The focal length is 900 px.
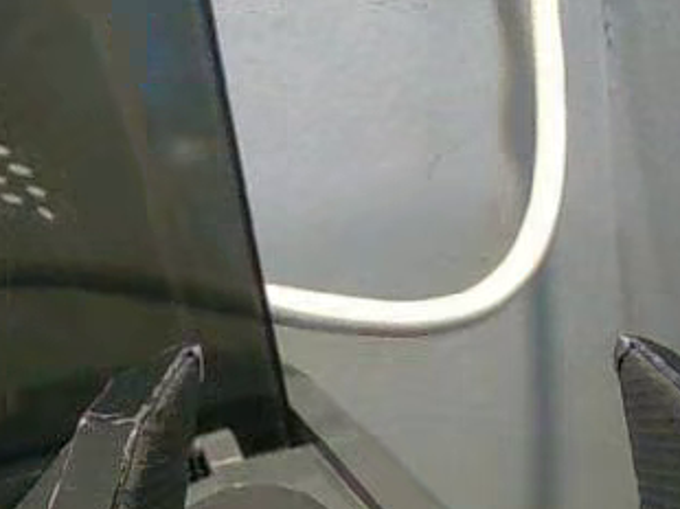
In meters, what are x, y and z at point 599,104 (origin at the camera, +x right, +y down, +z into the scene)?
(0.191, -0.111, 0.670)

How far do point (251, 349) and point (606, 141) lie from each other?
0.401 metres

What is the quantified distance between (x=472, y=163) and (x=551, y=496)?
11.06 inches

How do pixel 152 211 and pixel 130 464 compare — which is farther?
pixel 152 211

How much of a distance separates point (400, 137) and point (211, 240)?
26.8 centimetres

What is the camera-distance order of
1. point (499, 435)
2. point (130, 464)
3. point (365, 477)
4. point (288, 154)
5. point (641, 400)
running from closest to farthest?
point (130, 464) → point (641, 400) → point (365, 477) → point (288, 154) → point (499, 435)

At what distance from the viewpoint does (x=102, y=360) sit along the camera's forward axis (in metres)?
0.361

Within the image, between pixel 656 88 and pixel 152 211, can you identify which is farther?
pixel 656 88

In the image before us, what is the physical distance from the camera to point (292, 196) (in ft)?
1.914

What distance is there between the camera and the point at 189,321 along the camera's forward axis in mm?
370

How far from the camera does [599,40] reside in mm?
659

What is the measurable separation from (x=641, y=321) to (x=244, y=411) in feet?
1.386

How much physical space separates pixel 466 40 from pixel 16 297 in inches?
14.96

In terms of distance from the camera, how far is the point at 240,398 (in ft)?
1.245

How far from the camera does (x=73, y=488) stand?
3.13 inches

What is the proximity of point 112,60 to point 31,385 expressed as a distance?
13.3cm

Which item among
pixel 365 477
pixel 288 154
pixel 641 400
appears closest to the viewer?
pixel 641 400

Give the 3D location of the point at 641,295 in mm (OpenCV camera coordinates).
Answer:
(230, 31, 695)

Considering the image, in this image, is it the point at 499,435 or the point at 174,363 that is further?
the point at 499,435

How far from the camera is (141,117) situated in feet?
1.146

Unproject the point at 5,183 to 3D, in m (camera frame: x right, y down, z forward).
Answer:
(-0.128, -0.027, 0.336)

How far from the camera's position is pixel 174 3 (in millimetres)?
346

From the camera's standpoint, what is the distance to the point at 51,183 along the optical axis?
34.2cm
